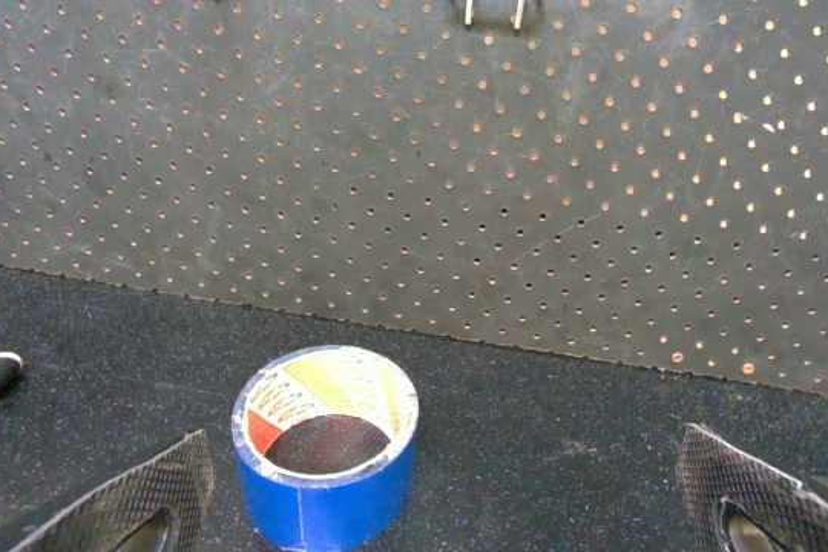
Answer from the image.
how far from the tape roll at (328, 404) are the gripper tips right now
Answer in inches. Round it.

about 8 inches

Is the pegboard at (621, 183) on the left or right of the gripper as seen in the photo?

right

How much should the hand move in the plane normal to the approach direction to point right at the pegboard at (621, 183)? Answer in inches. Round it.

4 inches to the right, 1 inch down

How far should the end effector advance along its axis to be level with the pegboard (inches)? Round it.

about 9 inches

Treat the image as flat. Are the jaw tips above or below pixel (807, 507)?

above

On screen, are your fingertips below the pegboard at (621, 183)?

yes

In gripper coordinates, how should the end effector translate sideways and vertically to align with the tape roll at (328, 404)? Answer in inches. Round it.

3 inches to the left, 5 inches down

